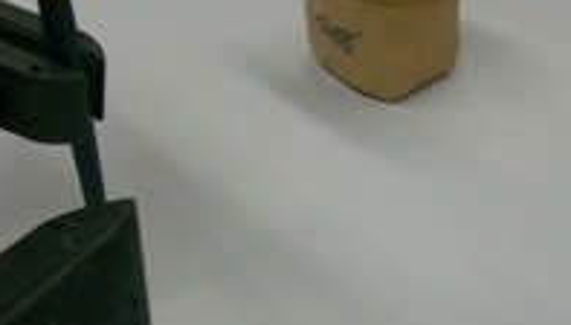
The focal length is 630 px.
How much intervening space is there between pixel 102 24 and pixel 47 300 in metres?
0.376

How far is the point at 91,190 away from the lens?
0.207 meters

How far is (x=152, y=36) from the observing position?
1.325ft

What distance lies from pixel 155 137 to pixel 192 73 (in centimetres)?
5.5

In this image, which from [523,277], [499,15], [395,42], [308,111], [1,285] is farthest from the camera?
[499,15]

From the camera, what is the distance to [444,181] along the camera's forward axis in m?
0.277

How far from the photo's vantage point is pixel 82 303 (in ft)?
0.243

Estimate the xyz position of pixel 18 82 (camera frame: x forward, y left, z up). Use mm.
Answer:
(174, 66, 20)

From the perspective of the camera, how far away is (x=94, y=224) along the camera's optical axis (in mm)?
81

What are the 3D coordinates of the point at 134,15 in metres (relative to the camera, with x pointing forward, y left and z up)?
(0.425, 0.093, 0.093)

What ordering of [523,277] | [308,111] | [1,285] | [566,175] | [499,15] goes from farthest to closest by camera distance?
[499,15] → [308,111] → [566,175] → [523,277] → [1,285]

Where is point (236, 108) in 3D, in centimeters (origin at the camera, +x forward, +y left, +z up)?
(33.8, 2.4, 2.8)

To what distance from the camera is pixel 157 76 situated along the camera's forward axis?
369 mm

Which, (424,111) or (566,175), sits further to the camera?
(424,111)

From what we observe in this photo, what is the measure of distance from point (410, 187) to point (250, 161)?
0.077m

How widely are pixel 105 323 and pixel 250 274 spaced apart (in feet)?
0.583

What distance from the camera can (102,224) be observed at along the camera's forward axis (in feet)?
0.265

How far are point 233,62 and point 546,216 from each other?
19.9cm

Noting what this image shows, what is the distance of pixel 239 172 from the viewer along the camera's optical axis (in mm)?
301

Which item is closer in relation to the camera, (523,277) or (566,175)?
(523,277)

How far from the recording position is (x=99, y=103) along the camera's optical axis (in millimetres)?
192

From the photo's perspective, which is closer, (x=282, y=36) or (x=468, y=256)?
(x=468, y=256)

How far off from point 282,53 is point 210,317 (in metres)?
0.180
